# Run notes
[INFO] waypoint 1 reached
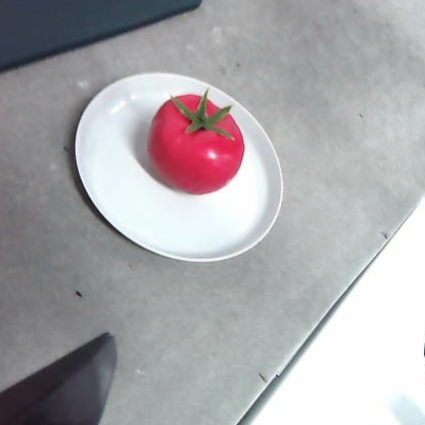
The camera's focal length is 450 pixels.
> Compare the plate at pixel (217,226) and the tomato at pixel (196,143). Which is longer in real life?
plate
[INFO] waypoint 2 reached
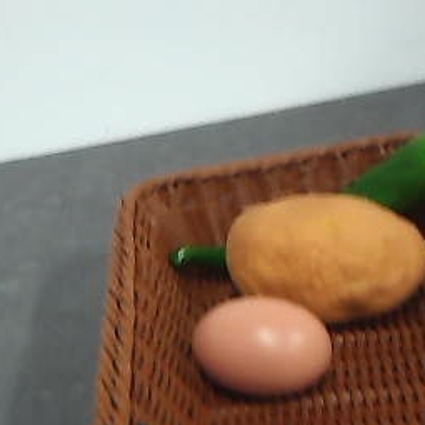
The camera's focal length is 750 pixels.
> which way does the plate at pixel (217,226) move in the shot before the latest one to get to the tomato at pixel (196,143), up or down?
up
